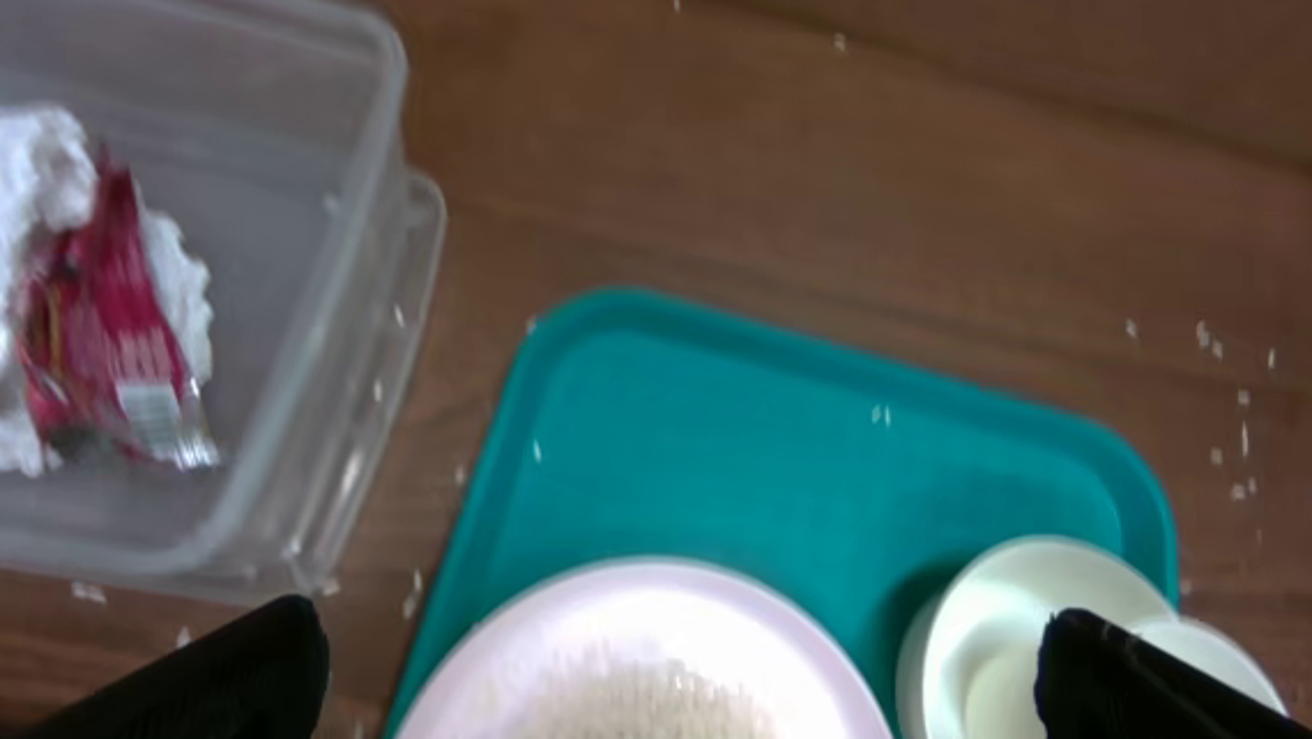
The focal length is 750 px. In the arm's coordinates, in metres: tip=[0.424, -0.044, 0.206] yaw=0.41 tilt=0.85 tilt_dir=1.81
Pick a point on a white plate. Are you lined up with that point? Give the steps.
White plate: at (634, 611)
Spot straight below the gripper: (576, 659)
Gap right in the image ≈ 0.020 m
Gap up in the image ≈ 0.018 m
Image right, in the arm's axes = (cos(yaw), sin(yaw)) = (cos(0.41), sin(0.41)) = (0.917, 0.399)
Image up, in the arm's axes = (-sin(yaw), cos(yaw)) = (-0.399, 0.917)
Move = gap right × image right + gap up × image up = 0.020 × (0.917, 0.399) + 0.018 × (-0.399, 0.917) = (0.011, 0.024) m
Goal = tip + move = (0.424, -0.044) + (0.011, 0.024) = (0.435, -0.020) m
Length of the move = √(0.011² + 0.024²) = 0.026 m
Lined up (within 0.02 m)? 0.026 ≥ 0.02, so no
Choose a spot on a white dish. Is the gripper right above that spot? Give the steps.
White dish: at (967, 659)
Spot straight below the gripper: (576, 659)
Gap right in the image ≈ 0.157 m
Gap up in the image ≈ 0.002 m
Image right, in the arm's axes = (cos(yaw), sin(yaw)) = (cos(0.41), sin(0.41)) = (0.917, 0.399)
Image up, in the arm's axes = (-sin(yaw), cos(yaw)) = (-0.399, 0.917)
Move = gap right × image right + gap up × image up = 0.157 × (0.917, 0.399) + 0.002 × (-0.399, 0.917) = (0.143, 0.064) m
Goal = tip + move = (0.424, -0.044) + (0.143, 0.064) = (0.567, 0.020) m
Length of the move = √(0.143² + 0.064²) = 0.157 m
Lined up (within 0.02 m)? 0.157 ≥ 0.02, so no
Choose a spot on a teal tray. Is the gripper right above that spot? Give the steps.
Teal tray: at (707, 438)
Spot straight below the gripper: (576, 659)
Gap right in the image ≈ 0.052 m
Gap up in the image ≈ 0.091 m
Image right, in the arm's axes = (cos(yaw), sin(yaw)) = (cos(0.41), sin(0.41)) = (0.917, 0.399)
Image up, in the arm's axes = (-sin(yaw), cos(yaw)) = (-0.399, 0.917)
Move = gap right × image right + gap up × image up = 0.052 × (0.917, 0.399) + 0.091 × (-0.399, 0.917) = (0.011, 0.104) m
Goal = tip + move = (0.424, -0.044) + (0.011, 0.104) = (0.435, 0.060) m
Length of the move = √(0.011² + 0.104²) = 0.105 m
Lined up (within 0.02 m)? 0.105 ≥ 0.02, so no
